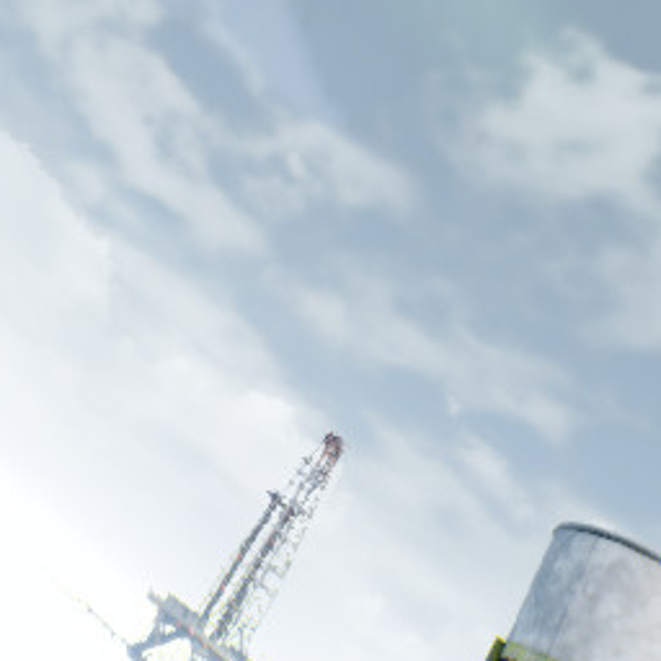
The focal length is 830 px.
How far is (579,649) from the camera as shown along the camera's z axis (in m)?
19.3

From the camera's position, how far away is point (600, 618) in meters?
19.5

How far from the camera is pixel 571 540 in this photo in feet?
68.6

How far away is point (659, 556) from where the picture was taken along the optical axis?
19827 mm
